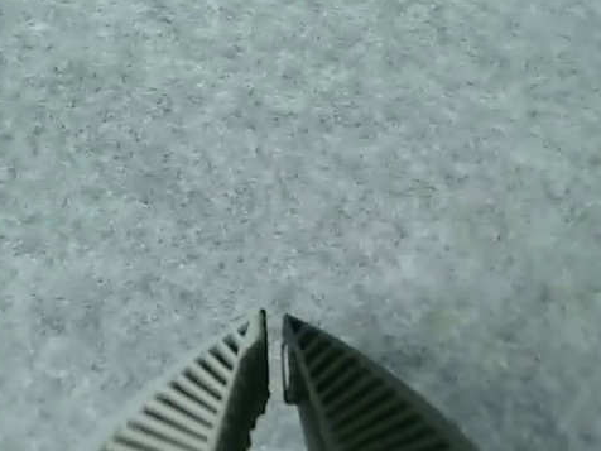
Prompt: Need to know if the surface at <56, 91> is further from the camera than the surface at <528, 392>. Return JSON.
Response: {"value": true}

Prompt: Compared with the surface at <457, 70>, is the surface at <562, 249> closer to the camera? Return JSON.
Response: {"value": true}

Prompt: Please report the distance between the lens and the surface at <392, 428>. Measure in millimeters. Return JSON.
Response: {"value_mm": 87}

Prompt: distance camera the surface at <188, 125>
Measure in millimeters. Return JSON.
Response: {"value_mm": 199}

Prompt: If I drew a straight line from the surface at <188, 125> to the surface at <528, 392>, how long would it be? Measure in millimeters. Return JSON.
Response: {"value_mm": 137}

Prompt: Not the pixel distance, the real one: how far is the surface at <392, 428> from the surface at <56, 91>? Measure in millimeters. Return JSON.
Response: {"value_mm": 175}

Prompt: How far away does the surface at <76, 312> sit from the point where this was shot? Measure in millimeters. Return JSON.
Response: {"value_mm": 177}

